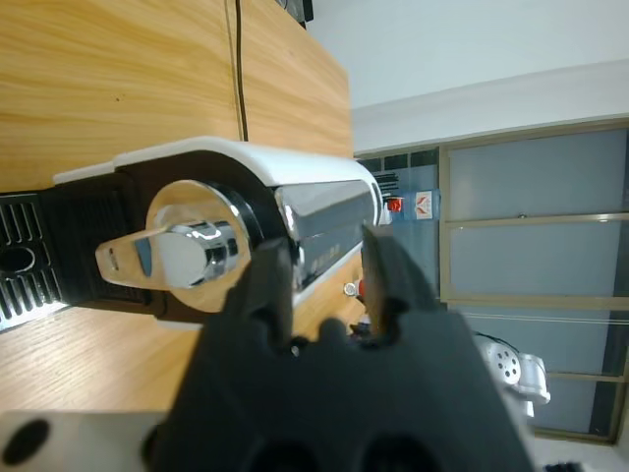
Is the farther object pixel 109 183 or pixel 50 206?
pixel 50 206

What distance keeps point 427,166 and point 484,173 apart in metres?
0.389

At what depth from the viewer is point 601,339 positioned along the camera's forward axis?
206.0 cm

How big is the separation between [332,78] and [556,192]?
6.262 ft

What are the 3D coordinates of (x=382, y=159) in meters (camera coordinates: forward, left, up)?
(2.301, -0.488, 0.750)

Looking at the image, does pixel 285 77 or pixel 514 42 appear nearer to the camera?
pixel 285 77

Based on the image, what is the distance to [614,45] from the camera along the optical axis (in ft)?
4.626

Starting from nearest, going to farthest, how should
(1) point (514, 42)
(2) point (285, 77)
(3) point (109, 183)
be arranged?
(3) point (109, 183) < (2) point (285, 77) < (1) point (514, 42)

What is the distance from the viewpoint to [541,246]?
2042 mm

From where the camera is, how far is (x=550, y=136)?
1.864m

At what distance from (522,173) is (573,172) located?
28.8cm

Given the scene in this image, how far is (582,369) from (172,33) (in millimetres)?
3033

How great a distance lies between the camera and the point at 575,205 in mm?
1903

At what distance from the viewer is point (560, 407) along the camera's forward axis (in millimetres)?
2310

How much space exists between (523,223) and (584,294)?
653 millimetres

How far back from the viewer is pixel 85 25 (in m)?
0.240

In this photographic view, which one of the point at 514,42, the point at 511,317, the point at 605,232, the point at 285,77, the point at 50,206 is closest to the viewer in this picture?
the point at 50,206

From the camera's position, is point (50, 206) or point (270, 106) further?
point (270, 106)

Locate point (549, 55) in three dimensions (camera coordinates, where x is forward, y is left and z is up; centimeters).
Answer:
(154.3, -124.3, 108.2)

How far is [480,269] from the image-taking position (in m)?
2.234

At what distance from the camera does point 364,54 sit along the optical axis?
1953mm

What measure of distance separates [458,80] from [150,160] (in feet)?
6.931

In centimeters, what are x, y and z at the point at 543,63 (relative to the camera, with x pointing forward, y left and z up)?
(156.4, -122.3, 105.0)
